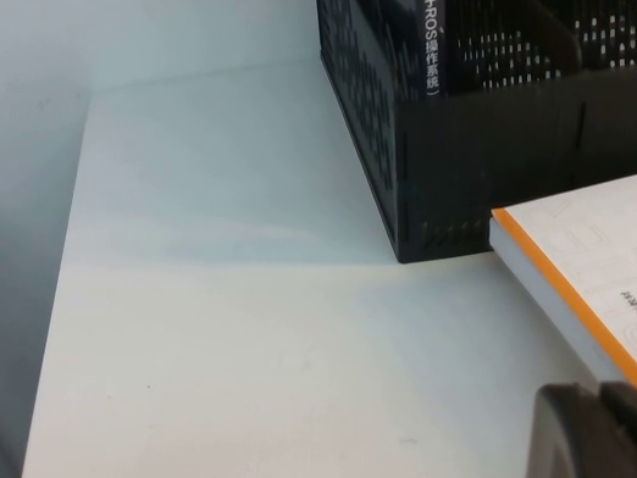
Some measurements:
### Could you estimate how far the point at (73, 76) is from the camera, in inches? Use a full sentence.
The distance between the lens and the point at (73, 76) is 22.0 inches.

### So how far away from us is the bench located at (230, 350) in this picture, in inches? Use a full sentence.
From the viewpoint of this photo, the bench located at (230, 350) is 13.5 inches away.

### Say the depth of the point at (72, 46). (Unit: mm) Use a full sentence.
The depth of the point at (72, 46) is 546 millimetres.

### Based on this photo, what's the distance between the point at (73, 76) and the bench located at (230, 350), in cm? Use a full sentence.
Between the point at (73, 76) and the bench located at (230, 350), the distance is 31.3 centimetres.

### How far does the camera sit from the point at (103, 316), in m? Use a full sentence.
Relative to the camera, the point at (103, 316) sits at a depth of 0.369 metres.

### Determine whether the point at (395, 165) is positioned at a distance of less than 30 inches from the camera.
Yes.

